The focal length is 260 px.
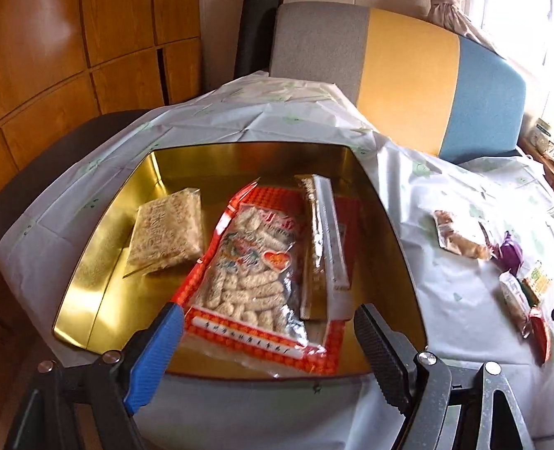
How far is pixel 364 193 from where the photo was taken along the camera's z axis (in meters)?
0.273

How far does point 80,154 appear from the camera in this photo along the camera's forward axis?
0.441 m

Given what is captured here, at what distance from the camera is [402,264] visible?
0.598ft

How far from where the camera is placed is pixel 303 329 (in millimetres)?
185

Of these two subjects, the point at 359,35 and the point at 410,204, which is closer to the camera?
the point at 410,204

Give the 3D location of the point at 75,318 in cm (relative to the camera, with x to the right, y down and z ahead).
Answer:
(-17.2, 7.8, 15.6)

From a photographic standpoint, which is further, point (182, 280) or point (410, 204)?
point (410, 204)

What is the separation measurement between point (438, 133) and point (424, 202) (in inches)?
28.79

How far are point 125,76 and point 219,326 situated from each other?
1040mm

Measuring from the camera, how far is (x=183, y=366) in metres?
0.161

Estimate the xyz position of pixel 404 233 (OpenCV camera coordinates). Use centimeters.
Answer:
(15.2, 0.9, 27.8)

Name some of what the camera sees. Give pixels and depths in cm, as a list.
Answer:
- long narrow pack [322,236]: 23.6 cm
- gold tin [112,236]: 23.1 cm
- puffed rice pack [167,230]: 23.3 cm

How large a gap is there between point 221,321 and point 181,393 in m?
0.069

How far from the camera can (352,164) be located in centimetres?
30.8

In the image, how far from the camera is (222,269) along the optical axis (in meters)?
0.212

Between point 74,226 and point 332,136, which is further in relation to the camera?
point 332,136

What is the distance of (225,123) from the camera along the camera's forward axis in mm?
478

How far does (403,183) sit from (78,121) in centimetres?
96.0
